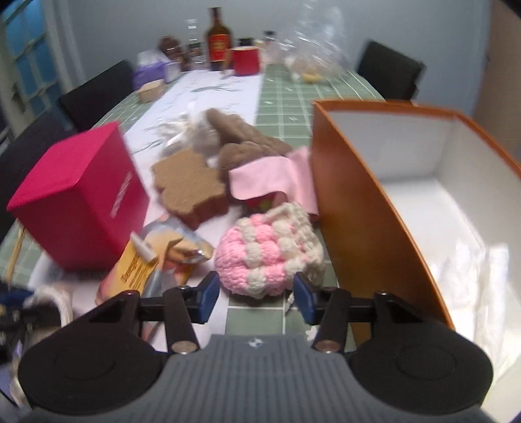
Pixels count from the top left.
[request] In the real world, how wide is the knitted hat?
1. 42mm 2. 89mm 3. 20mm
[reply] 2
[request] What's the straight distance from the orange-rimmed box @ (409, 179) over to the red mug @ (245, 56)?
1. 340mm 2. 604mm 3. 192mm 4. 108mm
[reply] 2
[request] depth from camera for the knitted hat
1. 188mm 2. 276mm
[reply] 1
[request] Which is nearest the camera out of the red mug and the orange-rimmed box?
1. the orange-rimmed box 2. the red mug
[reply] 1
